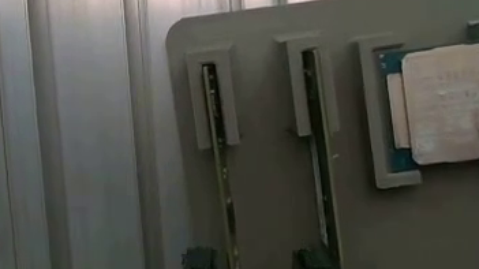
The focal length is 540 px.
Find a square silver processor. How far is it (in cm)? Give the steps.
Position in the image: (459, 96)
Edge pixels: (448, 47), (461, 160)
Size in the image = √((461 − 448)² + (160 − 47)²) = 114 px
Physical size ≈ 4.3 cm
Distance from the camera = focal length × physical size ÷ size in the image = 540 × 4.3 ÷ 114 = 20.4 cm
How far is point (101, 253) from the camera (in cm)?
22.5
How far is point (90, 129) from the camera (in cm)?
22.3
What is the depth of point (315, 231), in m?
0.215
